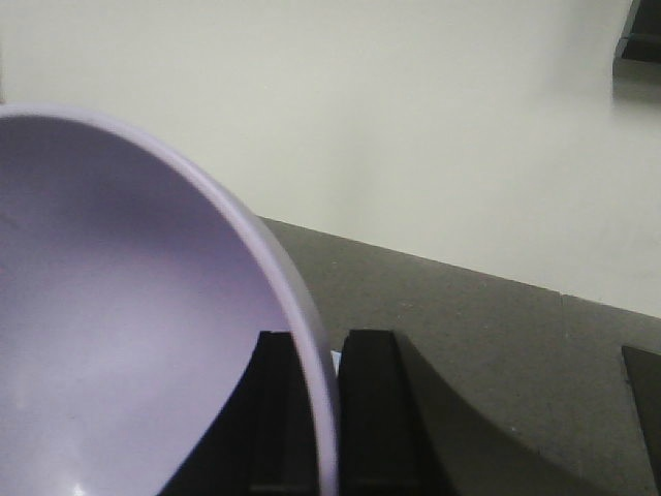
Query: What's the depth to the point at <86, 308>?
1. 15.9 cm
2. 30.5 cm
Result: 1
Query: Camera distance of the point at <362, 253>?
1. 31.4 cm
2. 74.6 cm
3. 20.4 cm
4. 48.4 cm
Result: 2
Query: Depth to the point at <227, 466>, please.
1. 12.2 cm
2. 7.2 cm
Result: 2
